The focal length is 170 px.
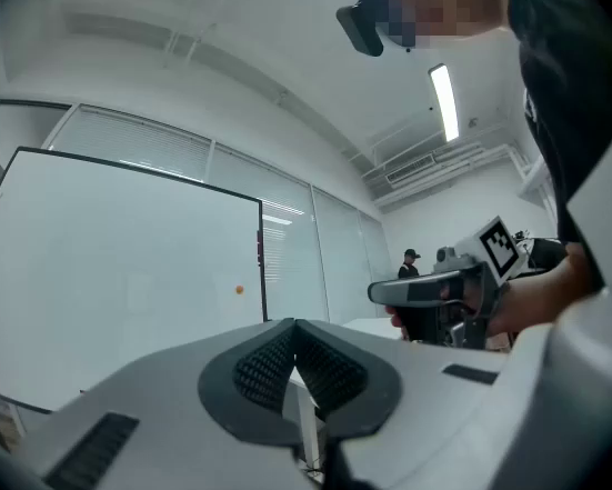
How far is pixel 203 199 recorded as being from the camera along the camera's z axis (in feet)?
2.029

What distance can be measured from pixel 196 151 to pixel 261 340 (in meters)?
1.422

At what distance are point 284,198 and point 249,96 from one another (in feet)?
4.739

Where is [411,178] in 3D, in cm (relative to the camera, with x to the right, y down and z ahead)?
(203.2, -125.1, 279.5)

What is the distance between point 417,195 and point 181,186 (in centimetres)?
408.7

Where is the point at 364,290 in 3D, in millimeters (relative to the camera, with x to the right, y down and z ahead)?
(792, 615, 2172)

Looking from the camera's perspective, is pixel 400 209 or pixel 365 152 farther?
pixel 400 209

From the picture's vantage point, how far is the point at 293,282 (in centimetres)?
135.6

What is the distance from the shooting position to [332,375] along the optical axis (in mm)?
72

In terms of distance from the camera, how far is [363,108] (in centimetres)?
196.7

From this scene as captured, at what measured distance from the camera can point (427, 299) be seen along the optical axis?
0.157 metres

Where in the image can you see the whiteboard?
[107,287]

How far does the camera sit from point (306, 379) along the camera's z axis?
9.2cm

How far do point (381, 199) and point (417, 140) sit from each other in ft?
4.529

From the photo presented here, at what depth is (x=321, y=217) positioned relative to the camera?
6.213ft

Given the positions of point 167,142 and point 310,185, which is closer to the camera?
point 167,142

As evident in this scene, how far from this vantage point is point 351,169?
309.2 centimetres

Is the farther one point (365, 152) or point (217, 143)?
point (365, 152)

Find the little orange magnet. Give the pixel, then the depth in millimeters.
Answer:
[240,289], 643 millimeters
